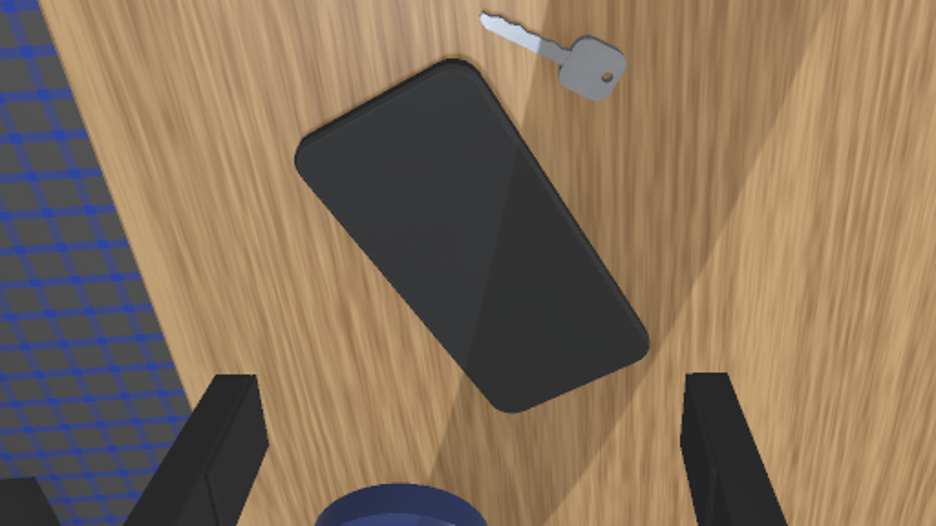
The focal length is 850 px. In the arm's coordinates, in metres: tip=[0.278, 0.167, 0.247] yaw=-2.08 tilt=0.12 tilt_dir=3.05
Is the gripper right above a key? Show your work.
Key: at (571, 61)
Going straight down, the gripper lands at: (481, 9)
Error right in the image ≈ 0.030 m
Error up in the image ≈ -0.017 m
Image right, in the arm's axes = (cos(yaw), sin(yaw)) = (cos(-2.08), sin(-2.08)) = (-0.487, -0.873)
Image up, in the arm's axes = (-sin(yaw), cos(yaw)) = (0.873, -0.487)
Move = error right × image right + error up × image up = 0.030 × (-0.487, -0.873) + (-0.017) × (0.873, -0.487) = (-0.029, -0.018) m
Goal = tip + move = (0.278, 0.167) + (-0.029, -0.018) = (0.249, 0.149) m
Length of the move = √((-0.029)² + (-0.018)²) = 0.034 m
Lined up (within 0.02 m)? 0.034 ≥ 0.02, so no
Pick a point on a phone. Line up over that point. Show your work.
Phone: at (474, 236)
Going straight down, the gripper lands at: (481, 9)
Error right in the image ≈ -0.006 m
Error up in the image ≈ -0.086 m
Image right, in the arm's axes = (cos(yaw), sin(yaw)) = (cos(-2.08), sin(-2.08)) = (-0.487, -0.873)
Image up, in the arm's axes = (-sin(yaw), cos(yaw)) = (0.873, -0.487)
Move = error right × image right + error up × image up = -0.006 × (-0.487, -0.873) + (-0.086) × (0.873, -0.487) = (-0.072, 0.047) m
Goal = tip + move = (0.278, 0.167) + (-0.072, 0.047) = (0.206, 0.214) m
Length of the move = √((-0.072)² + 0.047²) = 0.086 m
Lined up before moving (within 0.02 m)? 0.086 ≥ 0.02, so no
